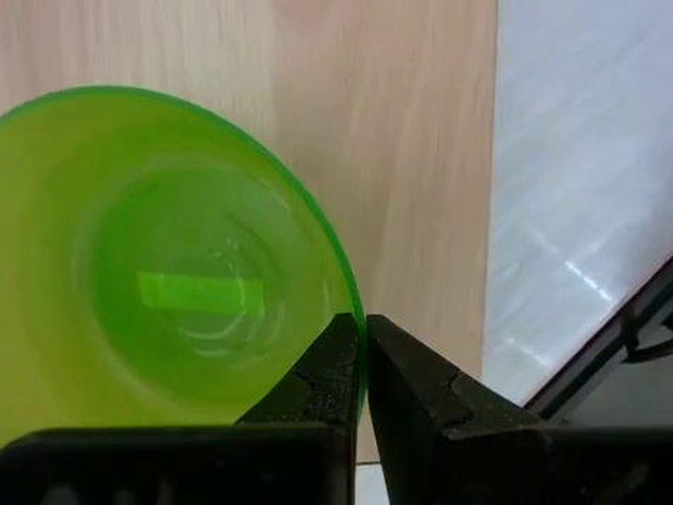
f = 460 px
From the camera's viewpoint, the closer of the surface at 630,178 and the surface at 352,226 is the surface at 352,226.
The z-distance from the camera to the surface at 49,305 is 13.3 cm.
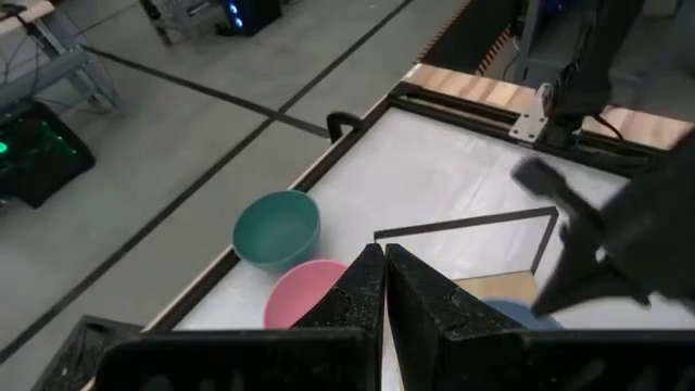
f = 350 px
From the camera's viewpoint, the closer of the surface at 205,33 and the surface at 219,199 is the surface at 219,199.
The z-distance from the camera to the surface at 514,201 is 62.5 cm.
